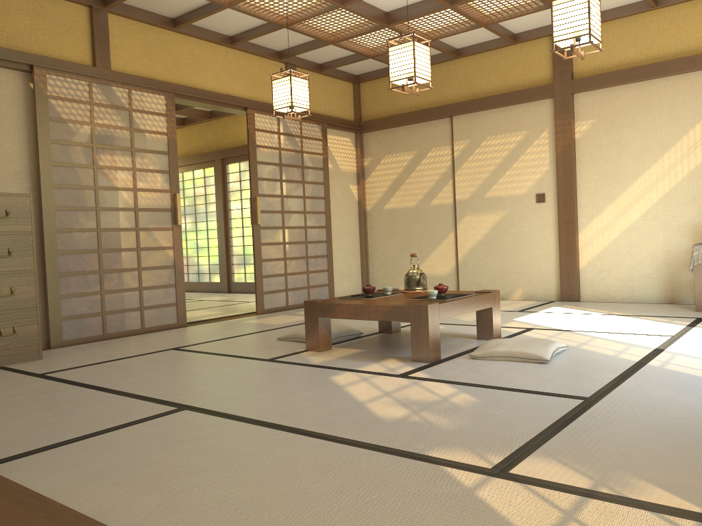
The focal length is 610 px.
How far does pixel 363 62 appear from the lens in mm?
7625

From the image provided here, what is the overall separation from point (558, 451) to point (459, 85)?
5.98 metres

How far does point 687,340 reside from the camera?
157 inches

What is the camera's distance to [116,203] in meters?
5.36

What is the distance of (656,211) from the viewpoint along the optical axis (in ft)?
19.9

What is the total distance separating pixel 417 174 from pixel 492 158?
1.06m

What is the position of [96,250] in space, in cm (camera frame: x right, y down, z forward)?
(-218, -11, 521)

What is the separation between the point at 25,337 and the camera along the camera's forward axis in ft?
14.0

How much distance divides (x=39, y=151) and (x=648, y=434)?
15.4 feet

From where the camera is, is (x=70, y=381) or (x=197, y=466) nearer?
(x=197, y=466)

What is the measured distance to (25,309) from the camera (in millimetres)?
4276

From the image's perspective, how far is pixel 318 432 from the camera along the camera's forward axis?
2385 millimetres

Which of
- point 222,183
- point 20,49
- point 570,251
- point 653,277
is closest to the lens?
point 20,49

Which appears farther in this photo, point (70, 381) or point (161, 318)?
point (161, 318)

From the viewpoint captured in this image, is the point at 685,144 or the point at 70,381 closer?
the point at 70,381

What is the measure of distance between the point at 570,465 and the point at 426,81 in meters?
3.11

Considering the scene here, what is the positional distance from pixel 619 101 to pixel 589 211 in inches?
45.7

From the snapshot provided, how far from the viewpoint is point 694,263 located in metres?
5.29

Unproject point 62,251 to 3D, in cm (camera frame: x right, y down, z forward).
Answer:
(-236, -10, 497)

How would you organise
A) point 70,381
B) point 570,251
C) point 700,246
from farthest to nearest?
point 570,251
point 700,246
point 70,381

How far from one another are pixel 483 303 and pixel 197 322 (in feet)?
10.8

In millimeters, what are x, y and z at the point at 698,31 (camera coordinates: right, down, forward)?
(3293, -2196, 5754)

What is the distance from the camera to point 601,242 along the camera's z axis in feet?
21.0
